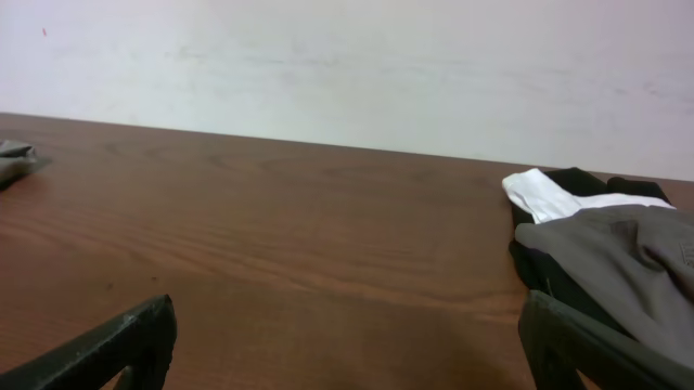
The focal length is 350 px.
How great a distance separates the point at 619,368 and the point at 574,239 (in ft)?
1.099

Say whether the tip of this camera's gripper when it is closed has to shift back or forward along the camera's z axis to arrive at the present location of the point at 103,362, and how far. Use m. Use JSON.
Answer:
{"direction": "back", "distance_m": 0.026}

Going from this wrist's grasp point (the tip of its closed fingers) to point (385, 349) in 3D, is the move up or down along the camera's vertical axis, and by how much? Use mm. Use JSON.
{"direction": "down", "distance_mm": 89}

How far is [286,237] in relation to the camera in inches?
15.60

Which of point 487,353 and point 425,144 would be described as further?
point 425,144

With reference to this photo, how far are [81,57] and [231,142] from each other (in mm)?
326

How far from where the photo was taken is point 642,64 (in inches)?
18.87

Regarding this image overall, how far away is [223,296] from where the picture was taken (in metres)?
0.321

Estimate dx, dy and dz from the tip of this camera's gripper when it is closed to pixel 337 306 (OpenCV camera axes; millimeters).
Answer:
(-5, 66, 220)

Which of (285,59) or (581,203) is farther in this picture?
(285,59)

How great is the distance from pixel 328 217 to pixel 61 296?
10.71 inches

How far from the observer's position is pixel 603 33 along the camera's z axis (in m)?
0.471

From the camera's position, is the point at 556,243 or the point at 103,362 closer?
the point at 103,362

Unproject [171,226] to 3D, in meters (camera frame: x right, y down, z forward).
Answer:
(-0.200, 0.039, 0.408)

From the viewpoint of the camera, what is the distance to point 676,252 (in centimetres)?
27.0

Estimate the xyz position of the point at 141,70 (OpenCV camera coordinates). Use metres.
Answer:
(-0.366, -0.222, 0.631)

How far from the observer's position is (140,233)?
39.6cm

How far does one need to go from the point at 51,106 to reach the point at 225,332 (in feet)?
2.351

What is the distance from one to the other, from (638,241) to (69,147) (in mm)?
780

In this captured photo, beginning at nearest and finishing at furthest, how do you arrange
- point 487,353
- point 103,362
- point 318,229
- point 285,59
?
1. point 103,362
2. point 487,353
3. point 318,229
4. point 285,59

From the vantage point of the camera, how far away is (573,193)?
478mm

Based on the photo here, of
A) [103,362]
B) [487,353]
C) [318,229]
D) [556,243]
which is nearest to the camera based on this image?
[103,362]

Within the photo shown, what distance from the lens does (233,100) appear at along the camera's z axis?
0.624 metres

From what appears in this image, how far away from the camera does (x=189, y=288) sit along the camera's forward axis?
32.6 cm

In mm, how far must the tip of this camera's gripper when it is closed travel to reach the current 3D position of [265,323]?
224

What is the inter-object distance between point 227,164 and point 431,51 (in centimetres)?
35.6

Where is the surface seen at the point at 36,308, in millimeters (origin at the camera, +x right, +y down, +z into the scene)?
(-266, 99, 301)
